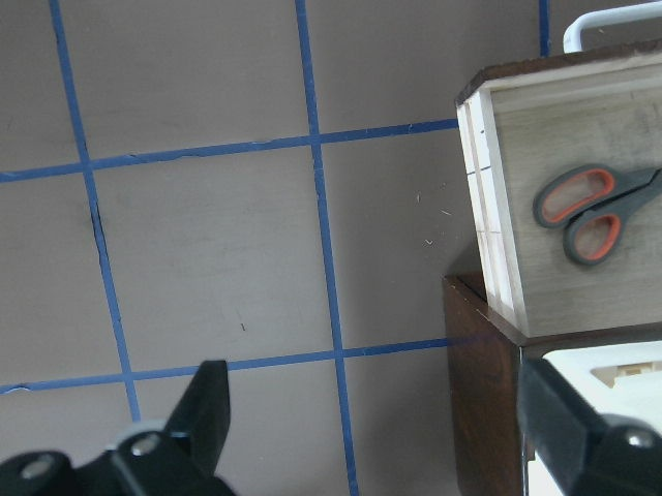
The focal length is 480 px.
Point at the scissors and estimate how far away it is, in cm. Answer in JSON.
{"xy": [592, 200], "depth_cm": 38.3}
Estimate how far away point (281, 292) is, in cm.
51.9
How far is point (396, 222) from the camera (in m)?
0.51
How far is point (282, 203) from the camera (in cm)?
50.2
